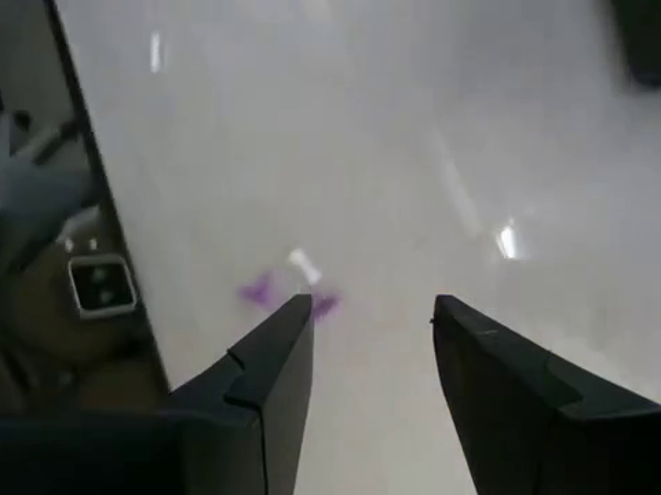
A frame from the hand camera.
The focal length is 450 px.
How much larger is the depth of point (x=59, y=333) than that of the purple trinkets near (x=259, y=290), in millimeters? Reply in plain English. I'd say 57mm.
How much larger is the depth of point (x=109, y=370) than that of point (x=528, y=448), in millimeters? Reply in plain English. I'd say 313mm.
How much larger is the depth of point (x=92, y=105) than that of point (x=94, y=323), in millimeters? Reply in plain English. I'd say 66mm.
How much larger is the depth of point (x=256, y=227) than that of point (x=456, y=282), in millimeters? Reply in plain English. I'd say 67mm.
